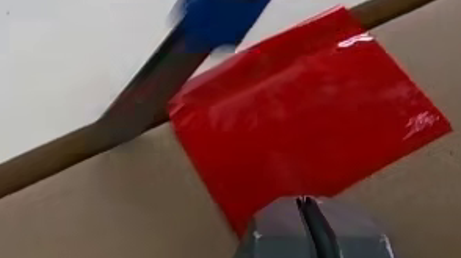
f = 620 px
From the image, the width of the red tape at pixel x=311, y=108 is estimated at 4.5 cm.
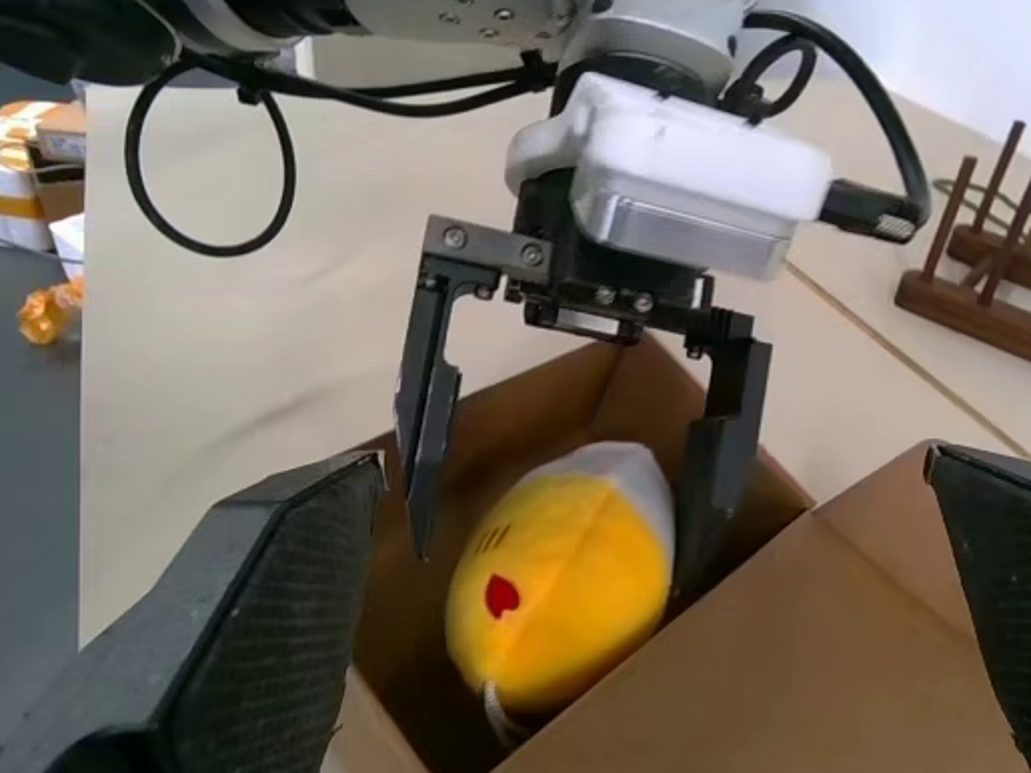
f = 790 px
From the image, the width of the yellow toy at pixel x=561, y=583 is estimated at 7.6 cm.
